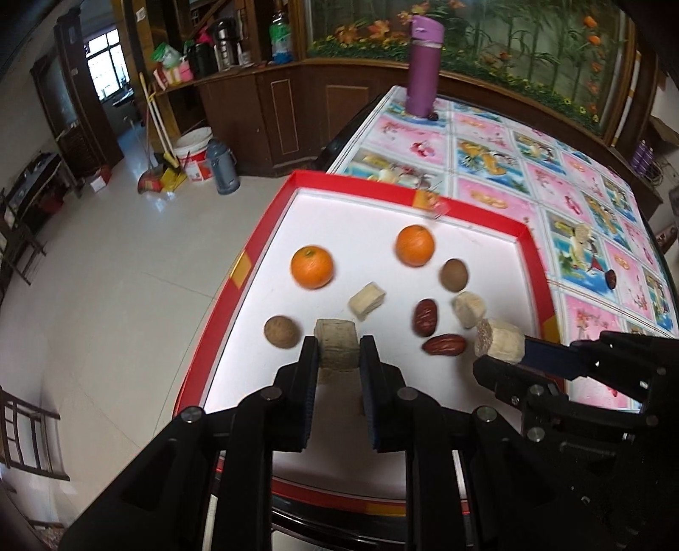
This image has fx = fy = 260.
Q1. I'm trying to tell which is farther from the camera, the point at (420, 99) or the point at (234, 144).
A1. the point at (234, 144)

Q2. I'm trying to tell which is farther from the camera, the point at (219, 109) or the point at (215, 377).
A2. the point at (219, 109)

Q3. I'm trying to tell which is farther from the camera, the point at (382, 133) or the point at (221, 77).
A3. the point at (221, 77)

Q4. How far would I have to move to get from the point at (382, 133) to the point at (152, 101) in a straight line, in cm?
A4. approximately 180.1 centimetres

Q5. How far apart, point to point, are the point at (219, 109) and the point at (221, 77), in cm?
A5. approximately 21.8 centimetres

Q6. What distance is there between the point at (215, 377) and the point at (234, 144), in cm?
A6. approximately 160.8 centimetres

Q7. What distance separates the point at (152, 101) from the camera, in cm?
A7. approximately 111.6 centimetres

